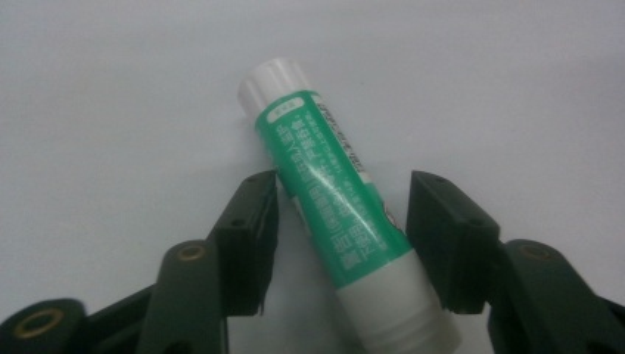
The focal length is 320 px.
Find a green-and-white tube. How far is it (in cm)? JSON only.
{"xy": [400, 320], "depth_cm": 7.9}
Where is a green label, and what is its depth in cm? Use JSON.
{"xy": [358, 241], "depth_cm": 8.4}
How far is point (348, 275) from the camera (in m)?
0.08
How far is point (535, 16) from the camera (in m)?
0.14
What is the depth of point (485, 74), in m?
0.13
